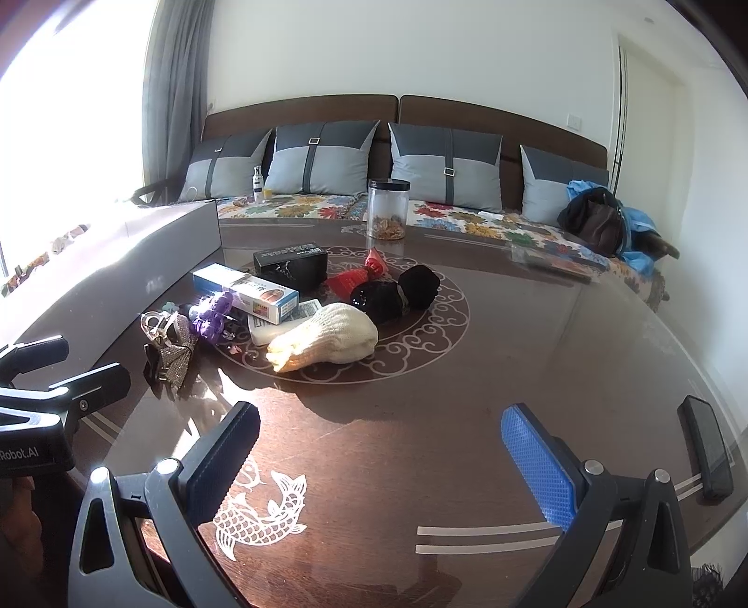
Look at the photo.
Plotting raw top-origin pixel (x, y) centers on a standard y-up chart, which point sits nearer the chart's top, the black lid or the red packet @ (346, 281)?
The red packet
Which of the cream knitted glove or the red packet @ (346, 281) could the wrist camera touch with a longer straight move?
The red packet
